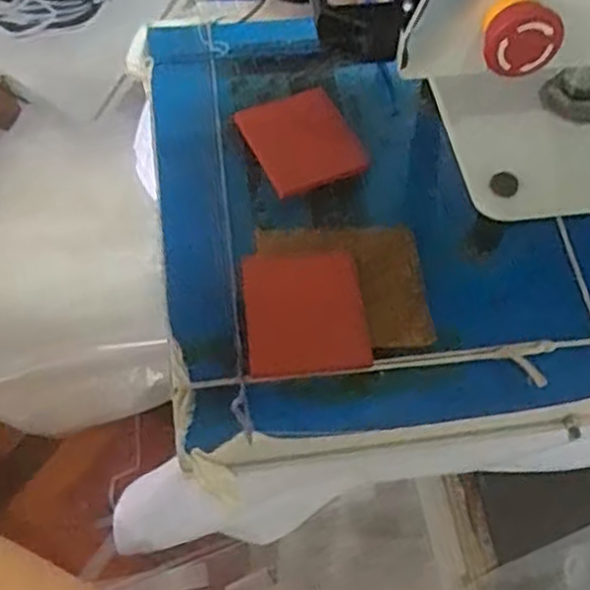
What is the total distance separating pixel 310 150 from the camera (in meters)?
0.591

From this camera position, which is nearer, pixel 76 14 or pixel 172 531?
pixel 172 531

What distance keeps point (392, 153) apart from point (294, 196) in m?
0.092

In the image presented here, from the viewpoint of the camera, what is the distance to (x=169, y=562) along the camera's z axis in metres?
1.365

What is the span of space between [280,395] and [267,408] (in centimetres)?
1.2

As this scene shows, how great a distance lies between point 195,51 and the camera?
2.182 ft

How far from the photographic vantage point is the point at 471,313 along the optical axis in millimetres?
544

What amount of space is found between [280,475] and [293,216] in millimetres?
188

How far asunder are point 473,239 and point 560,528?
234mm

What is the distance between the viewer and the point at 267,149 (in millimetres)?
596

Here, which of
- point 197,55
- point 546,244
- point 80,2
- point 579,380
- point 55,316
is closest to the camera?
point 579,380

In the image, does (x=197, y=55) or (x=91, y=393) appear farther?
(x=91, y=393)

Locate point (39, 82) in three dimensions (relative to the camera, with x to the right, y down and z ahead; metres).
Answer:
(-0.338, -0.280, 1.015)

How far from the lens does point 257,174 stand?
0.583 m

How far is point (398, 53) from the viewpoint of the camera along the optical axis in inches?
15.51

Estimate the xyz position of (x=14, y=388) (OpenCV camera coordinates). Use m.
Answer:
(-0.442, 0.148, 1.198)

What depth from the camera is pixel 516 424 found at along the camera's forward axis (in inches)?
19.63

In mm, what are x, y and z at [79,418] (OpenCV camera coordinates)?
(-368, 212, 1300)

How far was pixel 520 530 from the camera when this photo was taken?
573mm

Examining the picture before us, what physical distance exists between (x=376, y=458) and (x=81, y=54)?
698 mm

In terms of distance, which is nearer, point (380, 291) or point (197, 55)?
point (380, 291)

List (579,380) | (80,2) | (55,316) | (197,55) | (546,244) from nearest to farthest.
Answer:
1. (579,380)
2. (546,244)
3. (197,55)
4. (80,2)
5. (55,316)

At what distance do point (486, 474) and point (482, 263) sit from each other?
168 mm
